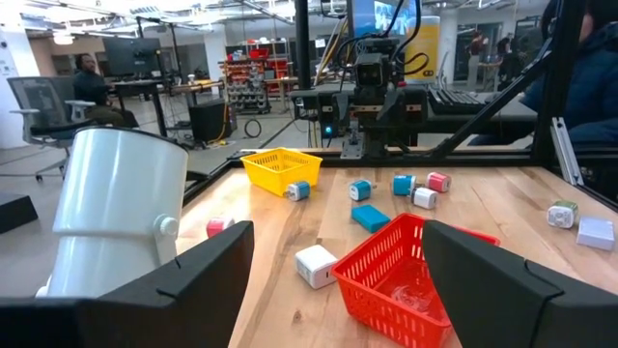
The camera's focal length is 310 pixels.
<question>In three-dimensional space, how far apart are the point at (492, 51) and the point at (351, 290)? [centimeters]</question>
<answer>432.6</answer>
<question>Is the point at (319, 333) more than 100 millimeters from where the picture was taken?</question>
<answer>yes</answer>
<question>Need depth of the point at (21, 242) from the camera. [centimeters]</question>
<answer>222.1</answer>
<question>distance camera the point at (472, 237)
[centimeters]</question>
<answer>8.8</answer>
